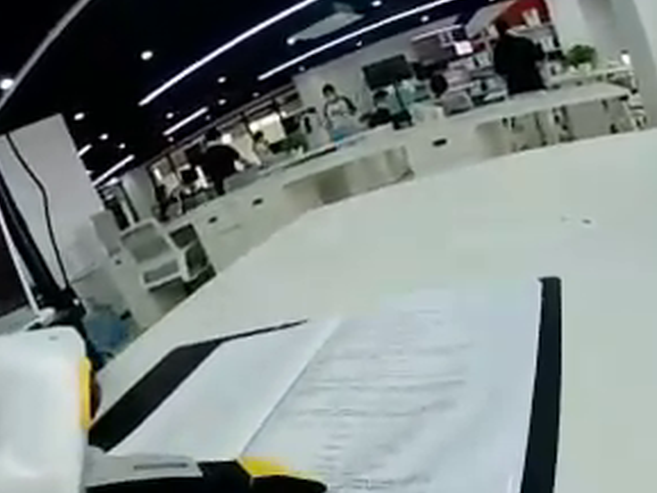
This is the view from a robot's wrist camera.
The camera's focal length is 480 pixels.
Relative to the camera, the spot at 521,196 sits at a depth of 0.7 m.
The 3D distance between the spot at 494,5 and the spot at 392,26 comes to 1.6 m.
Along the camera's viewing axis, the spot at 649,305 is 0.3 m out.
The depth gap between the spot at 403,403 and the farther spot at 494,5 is 5.9 m.
